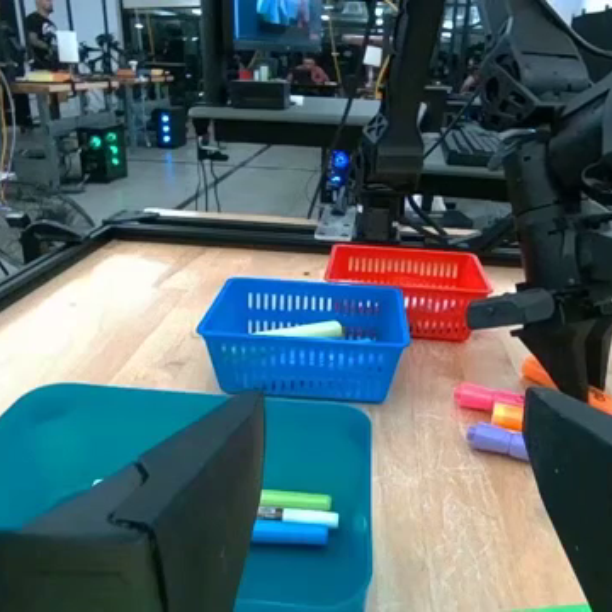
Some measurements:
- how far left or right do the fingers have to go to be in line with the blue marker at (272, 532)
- The lateral offset of the blue marker at (272, 532) from the gripper fingertips is 0.044 meters to the left.
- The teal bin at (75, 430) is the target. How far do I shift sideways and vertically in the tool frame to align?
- To center the teal bin at (75, 430) on the tool axis, the gripper moves 0.157 meters to the left and 0.110 meters down.
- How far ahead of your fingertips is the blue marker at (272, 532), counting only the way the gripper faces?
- Looking down the gripper's axis, the fingertips are behind the blue marker at (272, 532) by 0.126 meters.
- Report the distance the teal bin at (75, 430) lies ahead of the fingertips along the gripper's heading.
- Measured along the approach axis, the fingertips are short of the teal bin at (75, 430) by 0.165 meters.
